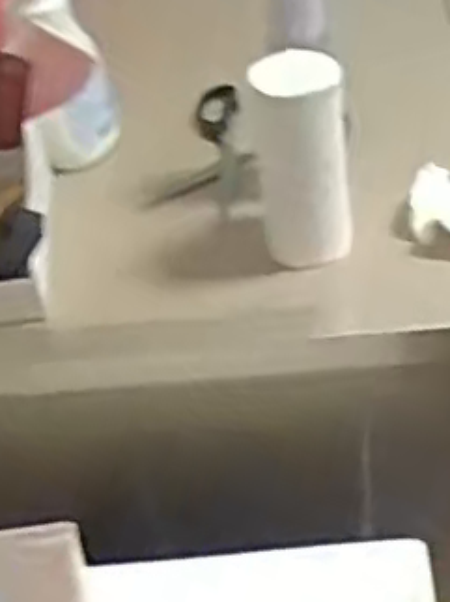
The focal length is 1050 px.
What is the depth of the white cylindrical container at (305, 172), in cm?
64.3
